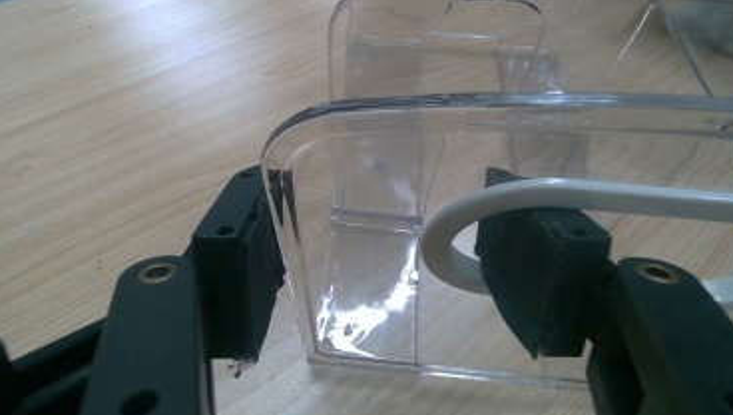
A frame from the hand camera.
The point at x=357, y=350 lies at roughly 19 cm from the camera.
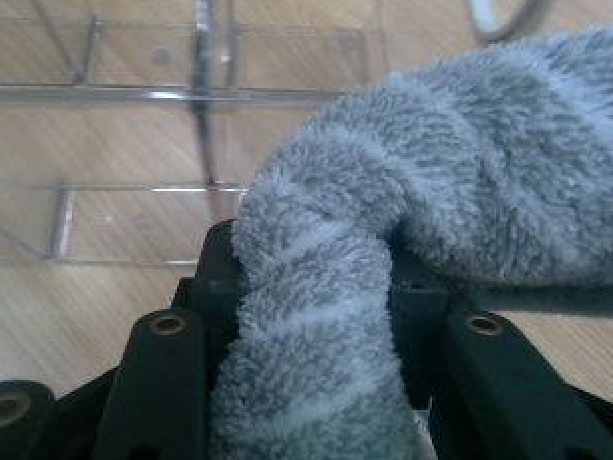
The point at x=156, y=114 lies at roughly 22 cm from the camera.
